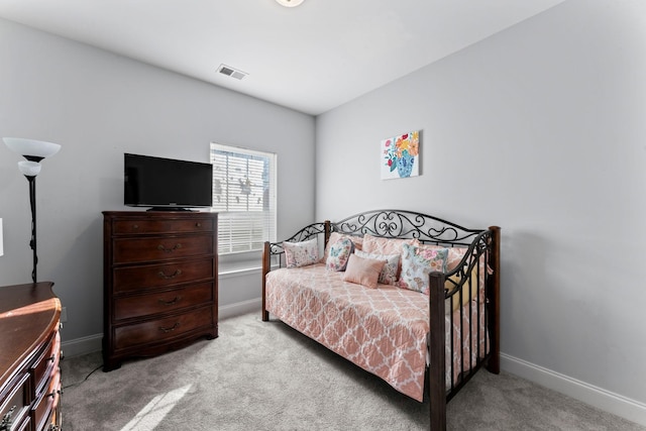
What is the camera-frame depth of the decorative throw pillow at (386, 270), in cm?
240.0
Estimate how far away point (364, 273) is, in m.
2.37
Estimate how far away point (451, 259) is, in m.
2.15
